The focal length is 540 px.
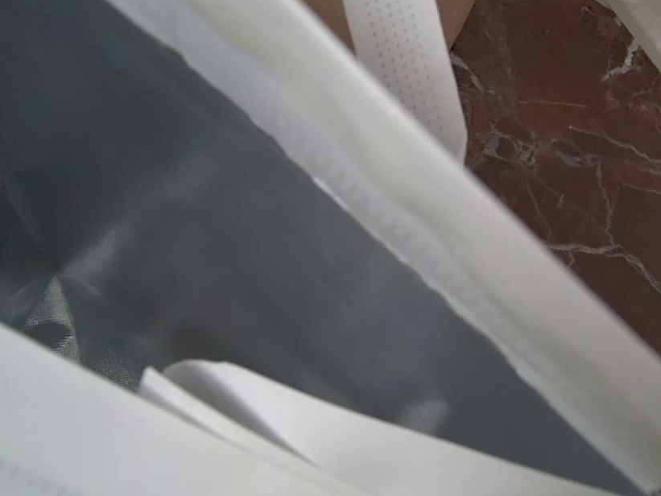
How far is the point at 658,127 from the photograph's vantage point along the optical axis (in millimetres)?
434

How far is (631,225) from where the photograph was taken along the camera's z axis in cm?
38.8

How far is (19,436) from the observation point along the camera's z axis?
91 mm

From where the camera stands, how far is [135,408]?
9.0 centimetres

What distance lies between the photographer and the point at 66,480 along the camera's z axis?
3.58 inches

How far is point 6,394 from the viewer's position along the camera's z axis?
9.1 centimetres

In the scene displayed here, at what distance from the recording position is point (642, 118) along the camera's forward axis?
0.44 meters

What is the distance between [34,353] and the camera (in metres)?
0.09

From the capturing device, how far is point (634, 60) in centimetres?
47.3
